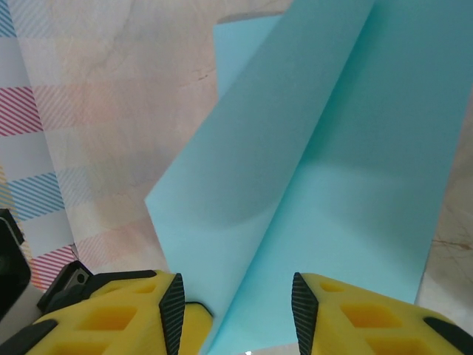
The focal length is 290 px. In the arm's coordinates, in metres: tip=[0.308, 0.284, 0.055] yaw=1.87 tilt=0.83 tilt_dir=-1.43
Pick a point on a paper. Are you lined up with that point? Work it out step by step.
Paper: pixel (353, 222)
Where the gripper would land, going straight down: (316, 237)
Error right in the picture ≈ 0.016 m
Error up in the picture ≈ 0.013 m
Picture right, in the arm's axes = (cos(yaw), sin(yaw)) = (cos(1.87), sin(1.87)) = (-0.295, 0.956)
Picture up, in the arm's axes = (-sin(yaw), cos(yaw)) = (-0.956, -0.295)
Move = error right · picture right + error up · picture up = 0.016 · (-0.295, 0.956) + 0.013 · (-0.956, -0.295) = (-0.017, 0.011) m
Target = tip + move = (0.308, 0.284) + (-0.017, 0.011) = (0.291, 0.295) m
Length of the move = √((-0.017)² + 0.011²) = 0.02025 m
Lined up (within 0.02 m)? 0.02025 ≥ 0.02, so no
